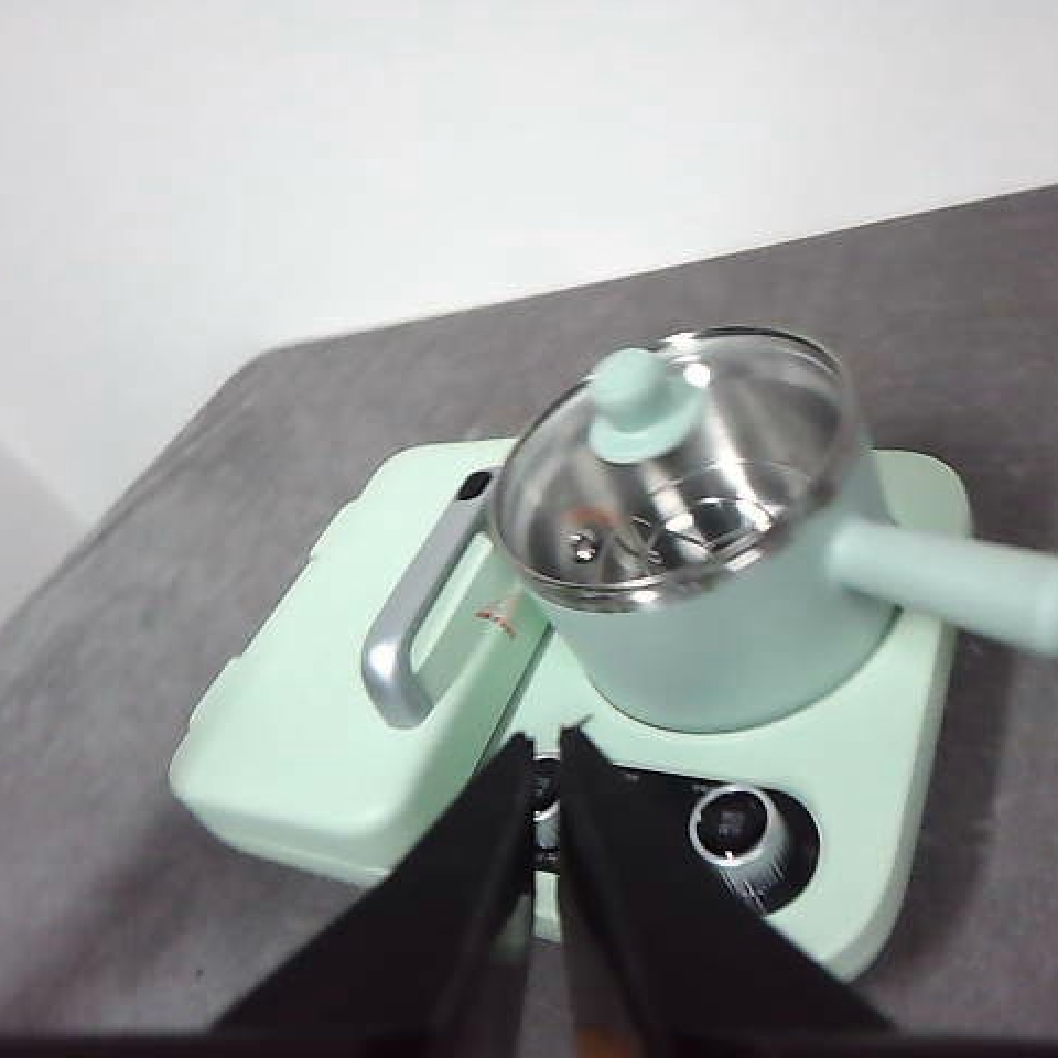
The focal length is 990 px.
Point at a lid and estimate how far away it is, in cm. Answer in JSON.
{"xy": [741, 461], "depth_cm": 44.3}
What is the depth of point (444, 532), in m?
0.473
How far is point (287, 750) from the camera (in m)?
0.469
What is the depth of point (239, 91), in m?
0.897
